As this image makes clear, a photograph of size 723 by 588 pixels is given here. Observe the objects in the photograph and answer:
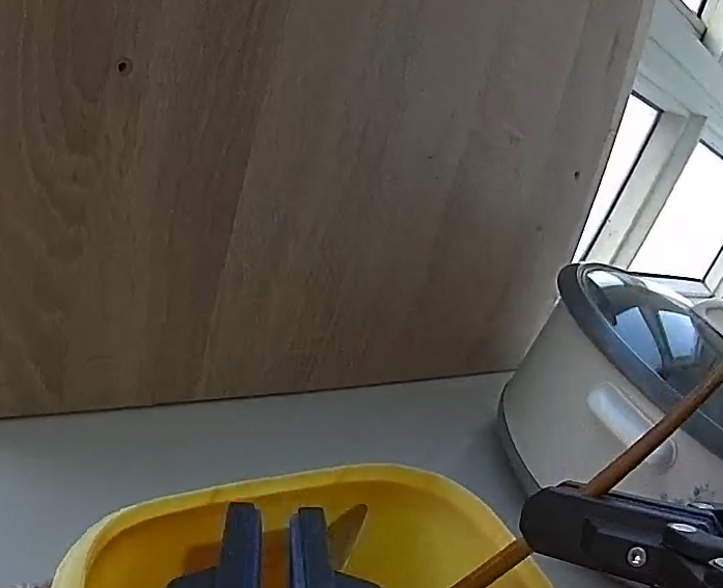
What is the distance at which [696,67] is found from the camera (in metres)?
0.713

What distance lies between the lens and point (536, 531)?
0.164 meters

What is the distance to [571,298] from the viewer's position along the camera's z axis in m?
0.435

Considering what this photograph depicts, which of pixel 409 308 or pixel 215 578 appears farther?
pixel 409 308

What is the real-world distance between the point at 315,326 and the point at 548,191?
9.69 inches

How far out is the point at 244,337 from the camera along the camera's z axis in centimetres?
40.9

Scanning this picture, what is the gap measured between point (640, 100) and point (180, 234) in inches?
27.93

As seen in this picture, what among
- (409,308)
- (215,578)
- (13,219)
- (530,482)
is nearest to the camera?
(215,578)

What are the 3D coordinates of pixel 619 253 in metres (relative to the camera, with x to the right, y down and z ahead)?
(0.399, -0.068, 0.926)

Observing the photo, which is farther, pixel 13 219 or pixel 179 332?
pixel 179 332

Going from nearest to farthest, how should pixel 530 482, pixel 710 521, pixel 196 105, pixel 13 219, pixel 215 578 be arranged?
pixel 215 578 → pixel 710 521 → pixel 13 219 → pixel 196 105 → pixel 530 482

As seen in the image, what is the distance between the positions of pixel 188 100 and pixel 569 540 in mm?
272

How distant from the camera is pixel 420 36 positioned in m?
0.385

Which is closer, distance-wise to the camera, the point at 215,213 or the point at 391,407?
the point at 215,213

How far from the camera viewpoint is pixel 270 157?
0.361 m

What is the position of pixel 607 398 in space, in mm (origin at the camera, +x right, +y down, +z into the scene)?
(153, 60, 368)

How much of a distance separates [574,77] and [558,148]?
0.209 ft

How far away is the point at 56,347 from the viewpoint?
0.326 m

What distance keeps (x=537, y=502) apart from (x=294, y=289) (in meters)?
0.273

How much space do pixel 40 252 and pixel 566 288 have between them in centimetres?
34.9

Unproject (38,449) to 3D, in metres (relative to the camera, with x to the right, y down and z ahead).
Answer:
(-0.179, 0.085, 0.316)

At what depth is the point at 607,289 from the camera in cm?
48.3

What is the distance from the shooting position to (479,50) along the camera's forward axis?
42.0cm
